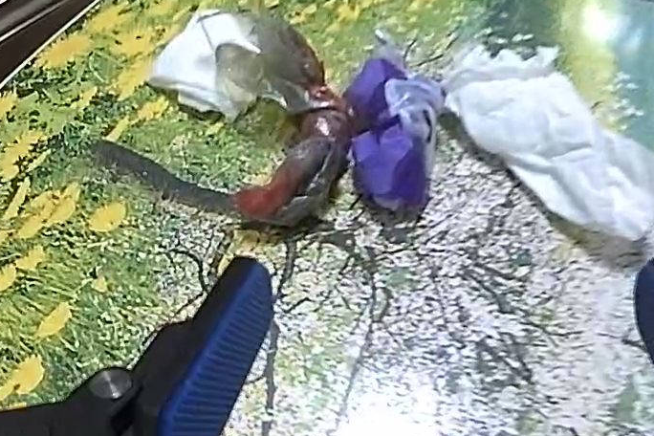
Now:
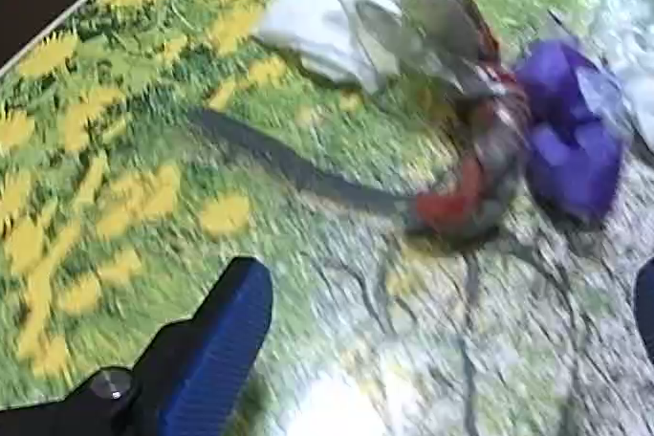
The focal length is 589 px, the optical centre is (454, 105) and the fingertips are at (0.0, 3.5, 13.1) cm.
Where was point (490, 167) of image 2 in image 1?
[294, 168]
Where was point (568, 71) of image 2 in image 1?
[381, 82]
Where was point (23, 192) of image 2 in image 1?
out of view
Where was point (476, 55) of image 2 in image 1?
[304, 79]
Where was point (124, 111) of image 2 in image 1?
[45, 147]
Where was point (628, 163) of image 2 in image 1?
[455, 159]
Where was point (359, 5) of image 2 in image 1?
[221, 48]
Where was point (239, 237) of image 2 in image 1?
[114, 234]
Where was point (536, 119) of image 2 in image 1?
[362, 127]
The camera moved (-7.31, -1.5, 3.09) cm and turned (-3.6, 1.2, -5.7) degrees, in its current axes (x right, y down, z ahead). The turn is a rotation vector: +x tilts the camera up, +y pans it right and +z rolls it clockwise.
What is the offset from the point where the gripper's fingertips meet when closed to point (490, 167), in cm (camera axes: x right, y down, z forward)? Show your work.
In image 1: (294, 168)
Lens distortion: small
Corrected for the turn = (294, 168) rotated by (3.6, -1.2, 5.7) degrees = (278, 114)
Shift in x = 278 - 490 = -212 px
Pixels from centre = 278 - 454 = -176 px
Depth = (focal length * move right - pixels from centre * move ahead) / shift = (589 * (-7.31) - (-176) * 3.09) / (-212) = (-4305.59 - (-543.84)) / (-212) = -3761.75 / (-212) = 17.7 cm
Right of the camera = (x - centre x) * depth / focal length = (490 - 454) * 17.7 / 589 = 1.1 cm
Down from the camera = (y - centre y) * depth / focal length = (167 - 105) * 17.7 / 589 = 1.9 cm
Offset = (right, down, depth) - fingertips = (1.1, 1.9, 17.7) - (0.0, 3.5, 13.1) = (1.1, -1.6, 4.6) cm
Between the fingers? no
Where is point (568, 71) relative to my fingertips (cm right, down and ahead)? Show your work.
In image 1: (381, 82)
Lens distortion: small
Corrected for the turn = (381, 82) rotated by (3.6, -1.2, 5.7) degrees = (373, 37)
Shift in x = 373 - 568 = -195 px
Pixels from centre = 373 - 454 = -81 px
Depth = (focal length * move right - pixels from centre * move ahead) / shift = (589 * (-7.31) - (-81) * 3.09) / (-195) = (-4305.59 - (-250.29)) / (-195) = -4055.3 / (-195) = 20.8 cm
Right of the camera = (x - centre x) * depth / focal length = (568 - 454) * 20.8 / 589 = 4.0 cm
Down from the camera = (y - centre y) * depth / focal length = (71 - 105) * 20.8 / 589 = -1.2 cm
Offset = (right, down, depth) - fingertips = (4.0, -1.2, 20.8) - (0.0, 3.5, 13.1) = (4.0, -4.7, 7.7) cm
Between the fingers? no
